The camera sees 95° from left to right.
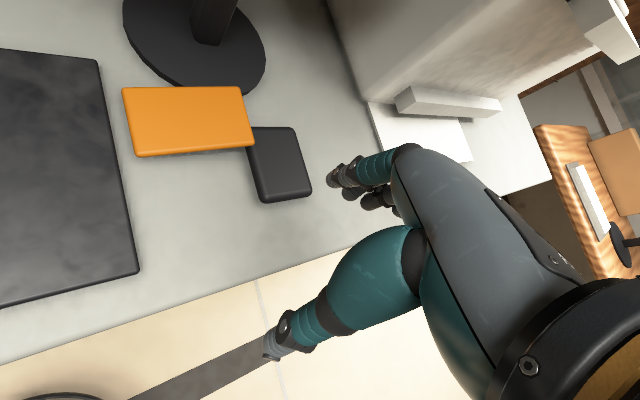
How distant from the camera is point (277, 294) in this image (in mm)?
1241

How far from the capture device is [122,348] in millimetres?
910

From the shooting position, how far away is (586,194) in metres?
1.44

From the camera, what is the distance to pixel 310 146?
0.56 meters

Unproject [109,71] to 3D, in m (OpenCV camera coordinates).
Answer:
(-0.282, -0.172, 0.397)

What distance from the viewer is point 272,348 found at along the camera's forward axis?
0.498ft

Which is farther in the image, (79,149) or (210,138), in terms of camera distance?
(210,138)

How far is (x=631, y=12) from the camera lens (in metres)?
1.43

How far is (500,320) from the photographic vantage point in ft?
0.22

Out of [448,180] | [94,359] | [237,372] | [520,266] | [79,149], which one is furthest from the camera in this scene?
[237,372]

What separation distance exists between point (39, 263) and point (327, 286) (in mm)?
331

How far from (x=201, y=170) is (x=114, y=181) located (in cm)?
10.8

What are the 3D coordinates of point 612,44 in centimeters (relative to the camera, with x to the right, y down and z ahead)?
(54.9, -29.2, 55.7)

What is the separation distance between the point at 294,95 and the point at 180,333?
0.89 meters

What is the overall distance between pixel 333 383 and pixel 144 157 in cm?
124.8

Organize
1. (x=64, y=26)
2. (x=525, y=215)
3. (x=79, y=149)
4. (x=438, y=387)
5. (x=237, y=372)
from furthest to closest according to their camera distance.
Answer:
(x=525, y=215) > (x=438, y=387) > (x=237, y=372) > (x=64, y=26) > (x=79, y=149)

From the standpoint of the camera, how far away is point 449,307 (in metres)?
0.08

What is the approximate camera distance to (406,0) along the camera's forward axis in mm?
552

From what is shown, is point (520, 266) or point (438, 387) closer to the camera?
point (520, 266)

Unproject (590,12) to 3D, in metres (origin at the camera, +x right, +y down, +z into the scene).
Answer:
(0.425, -0.294, 0.465)

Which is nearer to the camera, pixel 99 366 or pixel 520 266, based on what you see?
pixel 520 266

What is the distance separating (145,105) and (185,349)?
90.2cm

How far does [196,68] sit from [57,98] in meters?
0.18
